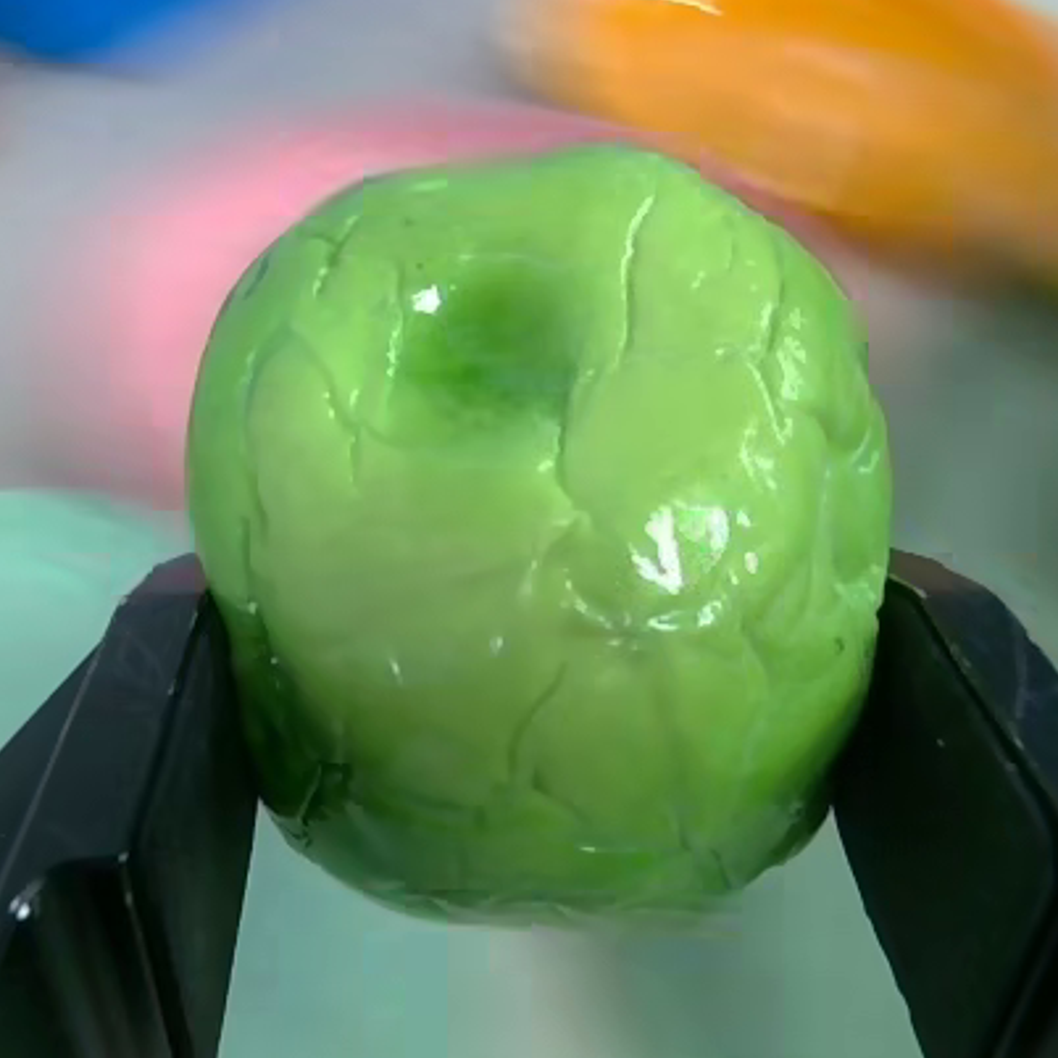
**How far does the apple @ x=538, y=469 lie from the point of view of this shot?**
2.6in

